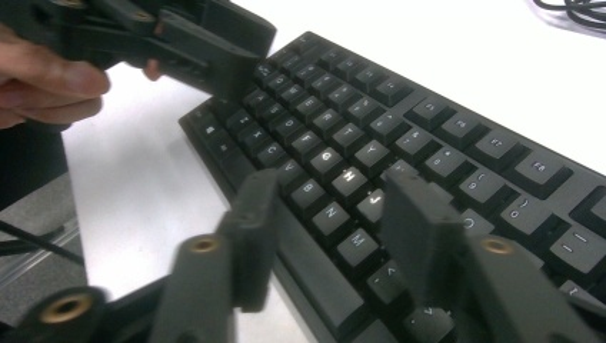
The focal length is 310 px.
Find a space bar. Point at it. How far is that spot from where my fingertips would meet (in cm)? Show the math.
Where the fingertips would meet: pixel (327, 195), depth ≈ 11.2 cm
Space bar: pixel (338, 303), depth ≈ 12.2 cm
Ahead = object depth − fingertip depth = 12.2 − 11.2 = 1.0 cm
Right of the fingertips ≈ 0.5 cm
Down from the fingertips ≈ 4.3 cm
Total distance = √(ahead² + right² + down²) = √(1.0² + 0.5² + 4.3²) = 4.4 cm
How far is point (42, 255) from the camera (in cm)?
111.9
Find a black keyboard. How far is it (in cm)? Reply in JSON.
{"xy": [333, 122], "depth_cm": 17.8}
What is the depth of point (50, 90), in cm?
14.9
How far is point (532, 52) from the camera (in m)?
0.198
